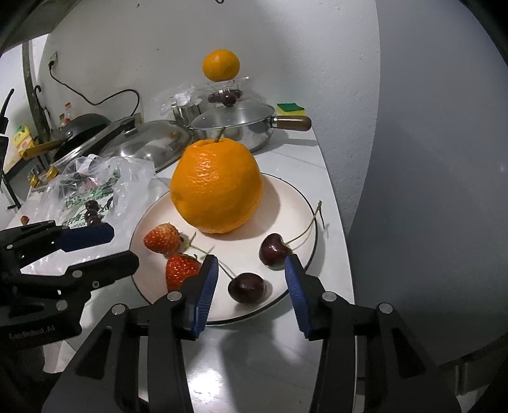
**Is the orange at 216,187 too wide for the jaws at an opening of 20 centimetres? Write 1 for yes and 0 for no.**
0

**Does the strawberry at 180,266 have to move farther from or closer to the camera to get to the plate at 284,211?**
Farther

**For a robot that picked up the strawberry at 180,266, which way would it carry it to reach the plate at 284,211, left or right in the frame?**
Right

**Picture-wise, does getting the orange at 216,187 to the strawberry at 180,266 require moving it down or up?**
Down

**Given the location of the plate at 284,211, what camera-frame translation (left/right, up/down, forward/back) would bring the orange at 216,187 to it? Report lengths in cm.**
6.4 centimetres to the right, 2.0 centimetres down, 5.9 centimetres forward

